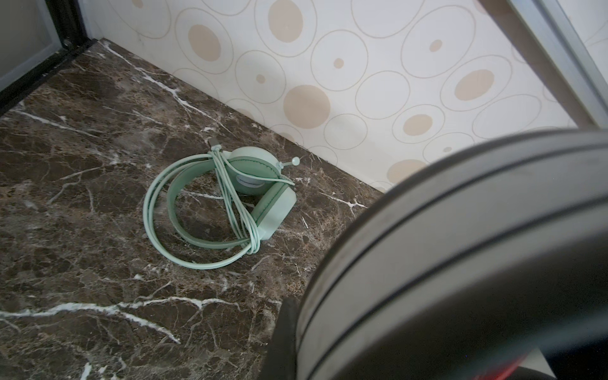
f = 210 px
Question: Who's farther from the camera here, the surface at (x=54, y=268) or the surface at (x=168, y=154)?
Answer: surface at (x=168, y=154)

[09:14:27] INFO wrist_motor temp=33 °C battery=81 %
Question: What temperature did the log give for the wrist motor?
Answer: 33 °C

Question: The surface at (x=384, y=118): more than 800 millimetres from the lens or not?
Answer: No

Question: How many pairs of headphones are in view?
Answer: There is one pair of headphones.

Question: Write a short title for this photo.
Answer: Headphones on dark marbled surface

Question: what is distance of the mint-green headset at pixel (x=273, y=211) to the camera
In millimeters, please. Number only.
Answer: 331

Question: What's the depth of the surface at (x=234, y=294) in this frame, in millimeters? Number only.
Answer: 342

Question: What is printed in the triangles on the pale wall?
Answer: They're circles and ovals, not triangles.

